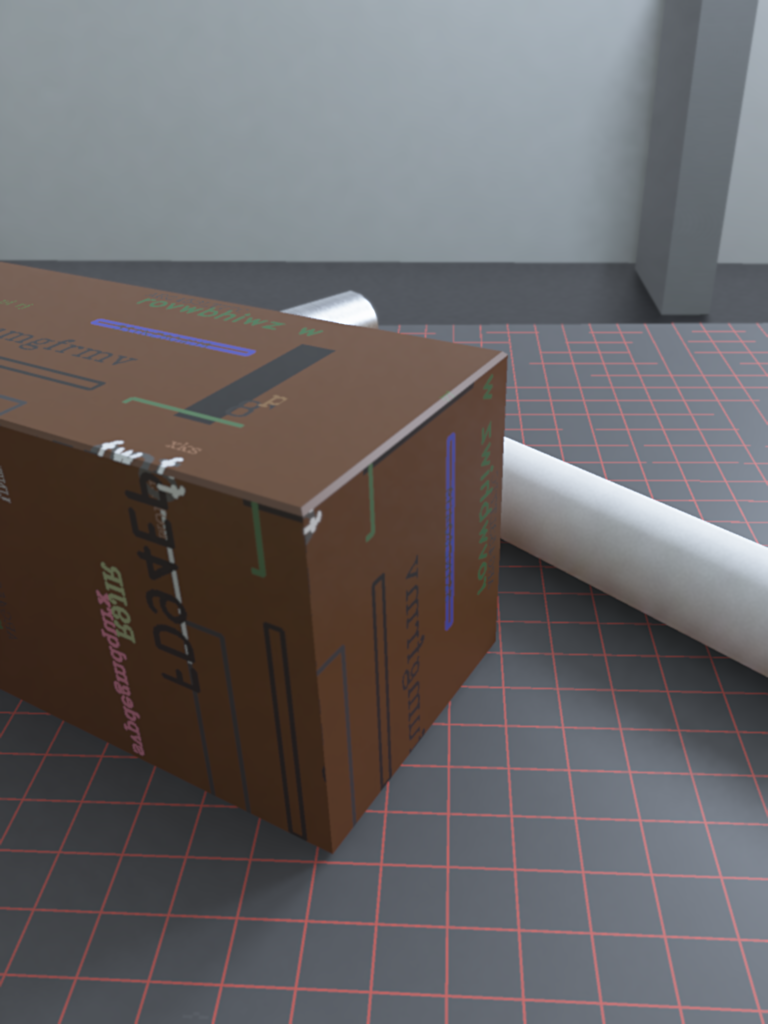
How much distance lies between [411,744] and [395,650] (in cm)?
2.8

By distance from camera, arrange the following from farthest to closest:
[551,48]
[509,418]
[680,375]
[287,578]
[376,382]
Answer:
[551,48]
[680,375]
[509,418]
[376,382]
[287,578]

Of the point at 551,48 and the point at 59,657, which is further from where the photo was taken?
the point at 551,48

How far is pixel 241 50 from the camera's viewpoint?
2.884 metres

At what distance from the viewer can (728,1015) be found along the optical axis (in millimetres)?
136

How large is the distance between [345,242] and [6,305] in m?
3.079

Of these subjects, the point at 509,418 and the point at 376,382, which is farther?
the point at 509,418

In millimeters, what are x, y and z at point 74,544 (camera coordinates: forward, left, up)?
(159, 54, -6)

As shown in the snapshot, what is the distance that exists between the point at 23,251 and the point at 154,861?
139.44 inches

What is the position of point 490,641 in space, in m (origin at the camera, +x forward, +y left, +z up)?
(0.207, -0.024, -0.029)

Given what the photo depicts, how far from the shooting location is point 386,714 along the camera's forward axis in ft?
0.547

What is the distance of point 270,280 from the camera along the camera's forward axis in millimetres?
3025

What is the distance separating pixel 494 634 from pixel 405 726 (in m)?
0.041

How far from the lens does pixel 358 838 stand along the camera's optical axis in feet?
0.542

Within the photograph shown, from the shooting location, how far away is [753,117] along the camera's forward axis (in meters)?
2.807

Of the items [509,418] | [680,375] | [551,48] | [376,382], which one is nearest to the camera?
[376,382]

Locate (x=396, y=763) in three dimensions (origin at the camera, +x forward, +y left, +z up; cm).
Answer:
(17.7, -0.2, -4.8)

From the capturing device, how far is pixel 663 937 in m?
0.147

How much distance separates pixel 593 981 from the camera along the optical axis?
0.462 feet

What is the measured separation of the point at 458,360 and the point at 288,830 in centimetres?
9.1

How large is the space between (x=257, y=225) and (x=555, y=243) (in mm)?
1020

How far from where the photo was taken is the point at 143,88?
2978mm

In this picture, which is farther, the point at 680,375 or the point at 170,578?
the point at 680,375
